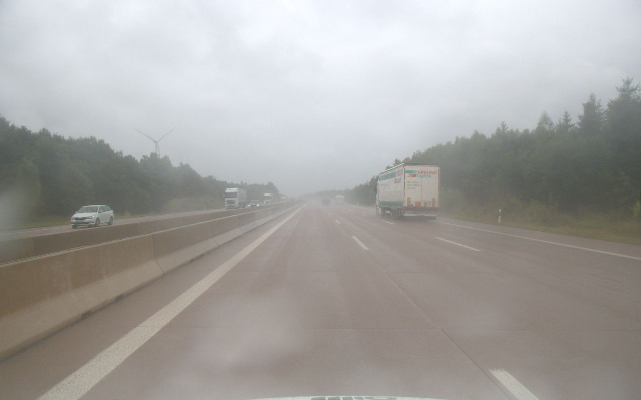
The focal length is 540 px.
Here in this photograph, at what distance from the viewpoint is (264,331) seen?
6.30 m

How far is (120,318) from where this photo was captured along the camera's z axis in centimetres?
685

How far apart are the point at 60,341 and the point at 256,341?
2.05 metres

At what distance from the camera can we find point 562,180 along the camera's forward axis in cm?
5036

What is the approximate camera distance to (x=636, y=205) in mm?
31989

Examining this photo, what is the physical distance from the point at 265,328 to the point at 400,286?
375 cm

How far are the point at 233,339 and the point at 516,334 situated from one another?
323 centimetres

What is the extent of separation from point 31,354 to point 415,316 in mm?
4483

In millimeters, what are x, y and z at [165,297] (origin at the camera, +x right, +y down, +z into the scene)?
(-2456, 1482, 8274)

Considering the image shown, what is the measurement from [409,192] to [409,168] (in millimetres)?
1610

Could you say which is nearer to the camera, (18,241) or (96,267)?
(96,267)

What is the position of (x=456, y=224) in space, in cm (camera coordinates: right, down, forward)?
(895, 184, 3704)

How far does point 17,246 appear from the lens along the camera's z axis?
959 centimetres

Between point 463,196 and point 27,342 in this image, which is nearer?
point 27,342

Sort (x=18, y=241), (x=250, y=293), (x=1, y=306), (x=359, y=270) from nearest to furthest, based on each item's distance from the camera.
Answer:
(x=1, y=306) → (x=250, y=293) → (x=18, y=241) → (x=359, y=270)

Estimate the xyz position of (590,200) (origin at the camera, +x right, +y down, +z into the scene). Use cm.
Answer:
(2459, 30, 5000)

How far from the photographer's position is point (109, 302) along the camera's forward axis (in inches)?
288

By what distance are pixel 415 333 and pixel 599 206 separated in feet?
163

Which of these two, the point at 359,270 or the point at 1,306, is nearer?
the point at 1,306

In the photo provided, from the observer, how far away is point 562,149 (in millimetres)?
50058

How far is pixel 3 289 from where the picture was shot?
17.3 ft

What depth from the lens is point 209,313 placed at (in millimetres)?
7148

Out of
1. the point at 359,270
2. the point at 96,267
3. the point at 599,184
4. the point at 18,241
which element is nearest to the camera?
the point at 96,267
